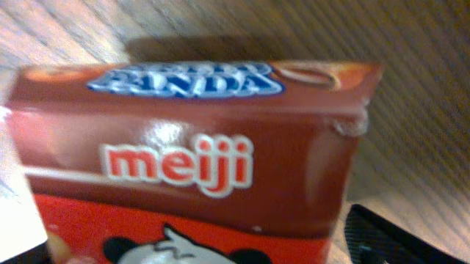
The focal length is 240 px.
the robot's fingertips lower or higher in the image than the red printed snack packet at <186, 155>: lower
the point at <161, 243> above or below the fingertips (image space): below
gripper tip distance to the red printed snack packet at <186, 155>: 66 millimetres
